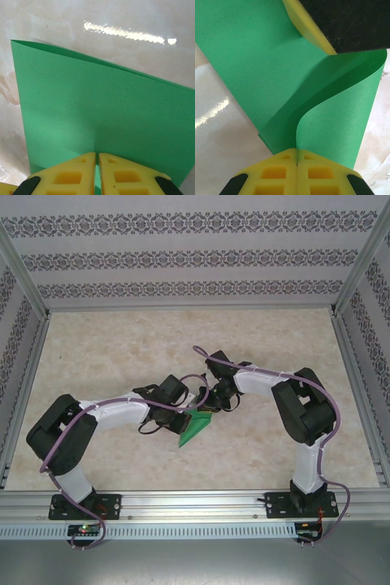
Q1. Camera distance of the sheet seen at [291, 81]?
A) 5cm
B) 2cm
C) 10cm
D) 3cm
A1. C)

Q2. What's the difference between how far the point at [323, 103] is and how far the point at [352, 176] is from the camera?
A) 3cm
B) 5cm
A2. A)

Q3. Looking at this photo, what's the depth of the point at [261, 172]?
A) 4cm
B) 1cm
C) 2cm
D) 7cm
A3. D)

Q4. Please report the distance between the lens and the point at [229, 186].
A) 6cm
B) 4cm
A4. A)

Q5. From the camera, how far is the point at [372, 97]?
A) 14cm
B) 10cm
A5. B)

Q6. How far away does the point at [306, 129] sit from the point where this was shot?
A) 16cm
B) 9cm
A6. B)

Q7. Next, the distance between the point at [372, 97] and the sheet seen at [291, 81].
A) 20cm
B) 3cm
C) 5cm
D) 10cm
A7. C)

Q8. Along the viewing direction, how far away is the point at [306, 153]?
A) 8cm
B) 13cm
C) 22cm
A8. A)

